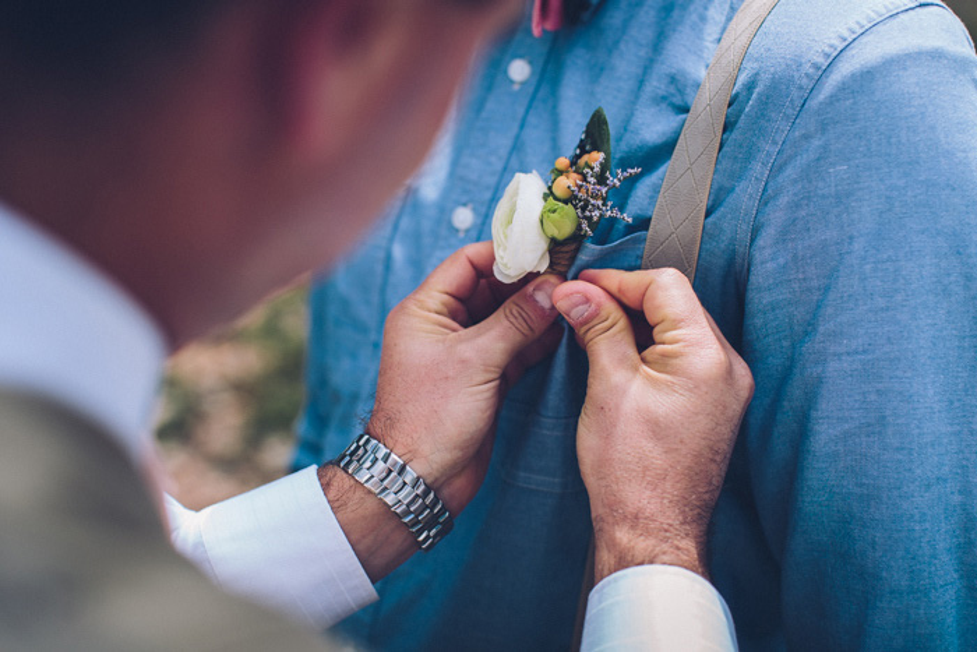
Operator: Does the silver wristwatch surpass 0.01m in width?
A: No
B: Yes
Robot: B
Operator: How long is the silver wristwatch at its longest point?
A: 0.045m
B: 0.018m
C: 0.028m
D: 0.070m
Robot: D
Operator: How far does the silver wristwatch lie from the point of view of this shot?
A: 0.490m
B: 0.349m
C: 0.177m
D: 0.249m
Robot: A
